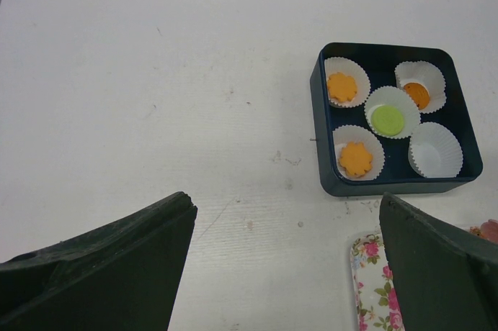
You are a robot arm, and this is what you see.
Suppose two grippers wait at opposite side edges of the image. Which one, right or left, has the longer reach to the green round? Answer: left
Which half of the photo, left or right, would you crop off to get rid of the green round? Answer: right
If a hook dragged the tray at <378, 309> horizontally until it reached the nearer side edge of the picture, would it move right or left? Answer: right
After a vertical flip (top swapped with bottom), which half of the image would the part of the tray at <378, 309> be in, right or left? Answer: right
